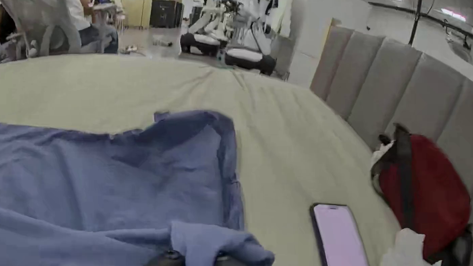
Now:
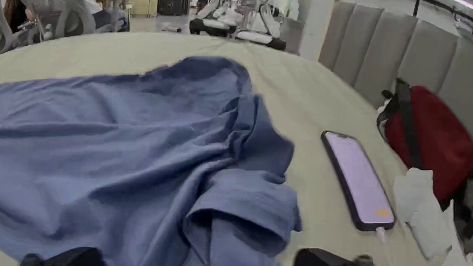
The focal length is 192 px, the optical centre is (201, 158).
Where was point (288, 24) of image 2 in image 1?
[279, 40]
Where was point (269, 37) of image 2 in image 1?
[259, 54]
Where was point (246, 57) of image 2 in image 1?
[233, 92]
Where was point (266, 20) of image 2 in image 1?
[257, 37]
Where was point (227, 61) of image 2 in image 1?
[209, 115]
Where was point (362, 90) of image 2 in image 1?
[356, 126]
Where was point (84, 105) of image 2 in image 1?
[50, 177]
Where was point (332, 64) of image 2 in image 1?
[325, 93]
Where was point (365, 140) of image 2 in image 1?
[357, 199]
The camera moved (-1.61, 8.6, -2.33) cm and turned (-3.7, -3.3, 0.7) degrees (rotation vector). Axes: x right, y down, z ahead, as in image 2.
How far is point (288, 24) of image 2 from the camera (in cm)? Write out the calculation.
In image 1: (279, 40)
Lens distortion: too large to triangulate
Depth by eye ≈ 239.1 cm
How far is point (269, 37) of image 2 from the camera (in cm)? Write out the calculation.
In image 1: (259, 54)
Lens distortion: too large to triangulate
Depth by eye ≈ 212.0 cm
